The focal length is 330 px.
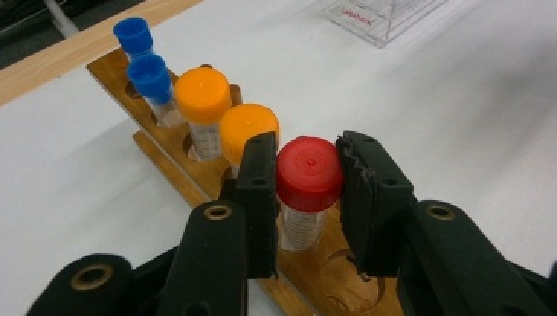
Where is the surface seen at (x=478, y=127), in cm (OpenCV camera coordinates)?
(16.0, -2.4, 26.3)

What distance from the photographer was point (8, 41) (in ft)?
4.792

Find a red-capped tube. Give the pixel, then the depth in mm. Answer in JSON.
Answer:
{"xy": [309, 174], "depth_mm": 83}

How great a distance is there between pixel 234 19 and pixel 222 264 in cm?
36.4

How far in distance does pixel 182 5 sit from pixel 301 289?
1.383ft

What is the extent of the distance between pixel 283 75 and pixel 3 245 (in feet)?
0.831

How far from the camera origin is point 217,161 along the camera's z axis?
0.506 ft

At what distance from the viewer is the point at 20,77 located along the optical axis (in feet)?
1.202

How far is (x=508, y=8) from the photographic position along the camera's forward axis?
35.1cm

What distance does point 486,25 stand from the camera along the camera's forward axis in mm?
337

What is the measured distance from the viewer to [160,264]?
0.066m

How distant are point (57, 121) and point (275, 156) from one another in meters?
0.290

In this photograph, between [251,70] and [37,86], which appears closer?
[251,70]

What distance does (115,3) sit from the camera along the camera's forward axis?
157.9 centimetres

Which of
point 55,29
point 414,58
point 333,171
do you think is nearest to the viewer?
point 333,171

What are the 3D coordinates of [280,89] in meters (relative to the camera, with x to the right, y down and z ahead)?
(0.001, -0.063, 0.302)

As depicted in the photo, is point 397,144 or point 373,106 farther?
point 373,106

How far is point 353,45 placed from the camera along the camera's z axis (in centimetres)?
33.2
